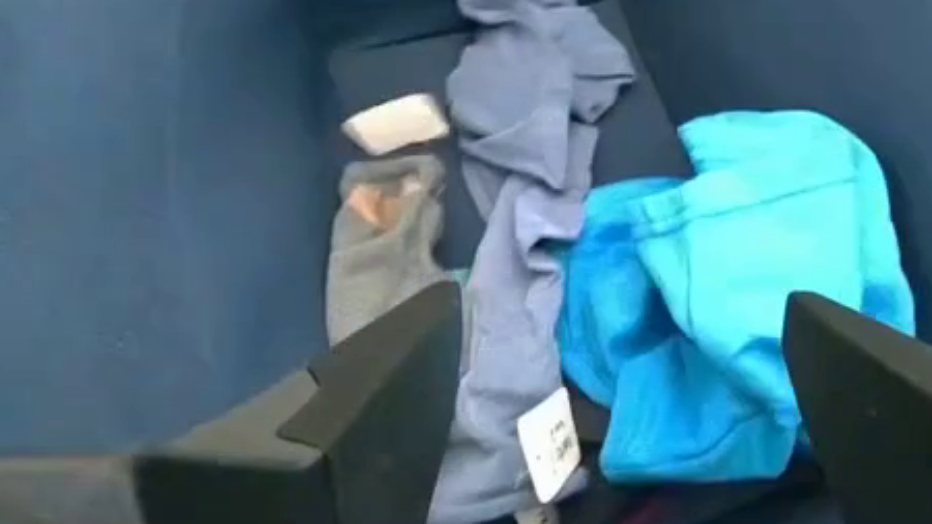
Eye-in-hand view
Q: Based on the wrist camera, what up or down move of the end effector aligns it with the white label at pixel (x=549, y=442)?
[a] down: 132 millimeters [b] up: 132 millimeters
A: a
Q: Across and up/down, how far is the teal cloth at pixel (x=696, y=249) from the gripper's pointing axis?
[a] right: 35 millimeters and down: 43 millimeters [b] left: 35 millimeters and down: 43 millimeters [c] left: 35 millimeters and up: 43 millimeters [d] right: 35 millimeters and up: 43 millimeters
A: a
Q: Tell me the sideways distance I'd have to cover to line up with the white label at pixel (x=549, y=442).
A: Left: 17 millimeters
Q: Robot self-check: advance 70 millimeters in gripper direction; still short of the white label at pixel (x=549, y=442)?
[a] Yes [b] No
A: a
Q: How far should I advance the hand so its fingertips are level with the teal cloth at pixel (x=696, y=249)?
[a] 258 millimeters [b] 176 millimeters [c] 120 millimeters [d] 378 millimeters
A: c
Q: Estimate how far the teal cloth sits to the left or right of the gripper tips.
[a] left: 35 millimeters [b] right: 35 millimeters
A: b
